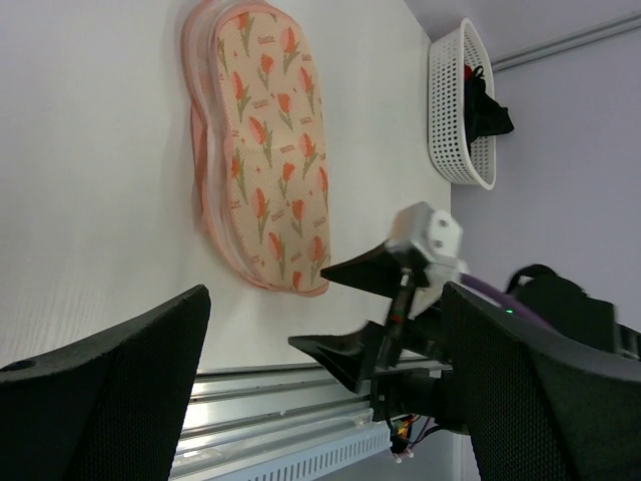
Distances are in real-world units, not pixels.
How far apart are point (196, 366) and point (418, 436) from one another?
653 mm

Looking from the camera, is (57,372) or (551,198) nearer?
(57,372)

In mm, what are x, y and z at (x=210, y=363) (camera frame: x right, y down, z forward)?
(-112, 117, 379)

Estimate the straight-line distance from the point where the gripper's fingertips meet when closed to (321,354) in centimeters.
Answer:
21.6

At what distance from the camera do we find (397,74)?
74.0 cm

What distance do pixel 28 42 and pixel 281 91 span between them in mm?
228

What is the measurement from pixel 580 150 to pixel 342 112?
593 millimetres

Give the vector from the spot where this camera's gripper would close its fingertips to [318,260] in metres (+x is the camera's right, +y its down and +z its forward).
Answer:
(-0.007, 0.002, 0.313)

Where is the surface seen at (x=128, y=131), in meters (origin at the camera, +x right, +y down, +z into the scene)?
(-0.166, -0.093, 0.327)

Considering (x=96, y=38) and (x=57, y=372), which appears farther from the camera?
(x=96, y=38)

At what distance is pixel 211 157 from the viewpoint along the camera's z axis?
355mm

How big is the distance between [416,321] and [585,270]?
2.195ft

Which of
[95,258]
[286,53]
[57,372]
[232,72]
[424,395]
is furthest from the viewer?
[424,395]

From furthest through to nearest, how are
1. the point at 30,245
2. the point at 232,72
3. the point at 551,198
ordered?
the point at 551,198 > the point at 232,72 > the point at 30,245

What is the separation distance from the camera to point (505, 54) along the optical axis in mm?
966

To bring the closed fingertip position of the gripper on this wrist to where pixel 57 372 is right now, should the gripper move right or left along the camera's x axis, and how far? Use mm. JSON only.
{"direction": "left", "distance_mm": 47}

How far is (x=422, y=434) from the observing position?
68.2 centimetres

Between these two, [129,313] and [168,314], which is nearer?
[168,314]

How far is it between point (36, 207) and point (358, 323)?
0.43 m

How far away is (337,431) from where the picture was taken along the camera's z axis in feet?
1.72

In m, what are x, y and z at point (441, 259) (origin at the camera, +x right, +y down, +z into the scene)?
(0.077, 0.011, 0.264)

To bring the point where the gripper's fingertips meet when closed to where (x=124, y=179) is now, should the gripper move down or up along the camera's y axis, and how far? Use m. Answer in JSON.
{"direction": "up", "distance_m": 0.070}

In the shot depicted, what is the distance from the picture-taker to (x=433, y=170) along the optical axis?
2.801 ft

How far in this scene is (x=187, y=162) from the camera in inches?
14.62

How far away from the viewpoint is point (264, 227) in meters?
0.40

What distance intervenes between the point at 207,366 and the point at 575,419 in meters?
0.36

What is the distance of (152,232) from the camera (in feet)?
1.11
